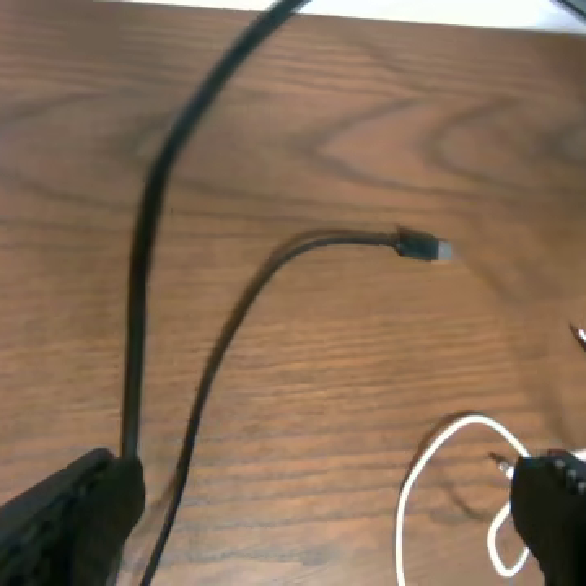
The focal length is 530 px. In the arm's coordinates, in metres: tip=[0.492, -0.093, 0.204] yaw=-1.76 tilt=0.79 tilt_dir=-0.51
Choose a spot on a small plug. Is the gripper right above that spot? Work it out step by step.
Small plug: at (422, 246)
Where the gripper would land: (211, 457)
Error right in the image ≈ 0.127 m
Error up in the image ≈ 0.134 m
Image right, in the arm's axes = (cos(yaw), sin(yaw)) = (cos(-1.76), sin(-1.76)) = (-0.188, -0.982)
Image up, in the arm's axes = (-sin(yaw), cos(yaw)) = (0.982, -0.188)
Move = error right × image right + error up × image up = 0.127 × (-0.188, -0.982) + 0.134 × (0.982, -0.188) = (0.108, -0.150) m
Target = tip + move = (0.492, -0.093) + (0.108, -0.150) = (0.600, -0.243) m
Distance to move = √(0.108² + (-0.150)²) = 0.185 m
Lined up (within 0.02 m)? 0.185 ≥ 0.02, so no
